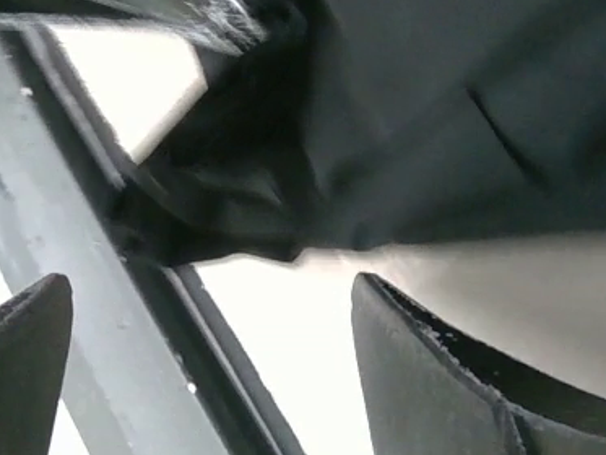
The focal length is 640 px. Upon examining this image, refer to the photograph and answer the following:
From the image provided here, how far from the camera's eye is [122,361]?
26.9 cm

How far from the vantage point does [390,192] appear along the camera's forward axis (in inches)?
5.66

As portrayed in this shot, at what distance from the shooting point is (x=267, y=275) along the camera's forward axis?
0.196 meters

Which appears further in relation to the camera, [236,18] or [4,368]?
[236,18]

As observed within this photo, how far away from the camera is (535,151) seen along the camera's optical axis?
12.2 cm

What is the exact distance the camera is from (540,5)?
0.383 ft

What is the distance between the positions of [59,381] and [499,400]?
0.302 ft

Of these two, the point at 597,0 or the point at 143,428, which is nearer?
the point at 597,0

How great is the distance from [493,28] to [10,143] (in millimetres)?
246

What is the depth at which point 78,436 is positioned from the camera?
0.319 metres

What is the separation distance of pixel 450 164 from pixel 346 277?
0.174 feet

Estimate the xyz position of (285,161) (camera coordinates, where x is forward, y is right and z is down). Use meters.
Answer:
(0.154, -0.005, -0.016)

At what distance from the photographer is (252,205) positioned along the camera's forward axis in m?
0.157

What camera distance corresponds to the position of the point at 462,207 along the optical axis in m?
0.135

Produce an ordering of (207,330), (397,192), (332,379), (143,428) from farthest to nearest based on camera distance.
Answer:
(143,428), (207,330), (332,379), (397,192)

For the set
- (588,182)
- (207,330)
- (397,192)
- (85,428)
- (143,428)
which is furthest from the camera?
(85,428)

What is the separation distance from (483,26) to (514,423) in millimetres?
78

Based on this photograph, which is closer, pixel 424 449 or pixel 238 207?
pixel 424 449

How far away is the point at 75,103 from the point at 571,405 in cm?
24.6

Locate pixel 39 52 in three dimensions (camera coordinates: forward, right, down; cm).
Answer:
(28.0, -12.2, -8.1)

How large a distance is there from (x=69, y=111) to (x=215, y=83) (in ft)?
0.516

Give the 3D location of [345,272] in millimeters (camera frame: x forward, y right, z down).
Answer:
(174, 11, 12)

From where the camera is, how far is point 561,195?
124 millimetres
